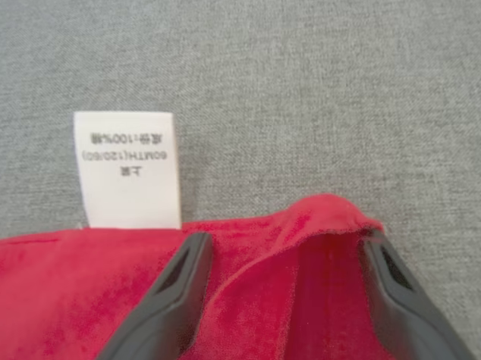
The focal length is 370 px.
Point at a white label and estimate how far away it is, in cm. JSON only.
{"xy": [124, 138], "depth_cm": 10.0}
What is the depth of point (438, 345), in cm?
7.2
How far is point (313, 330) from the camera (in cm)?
10.0
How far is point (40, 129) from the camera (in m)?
0.14
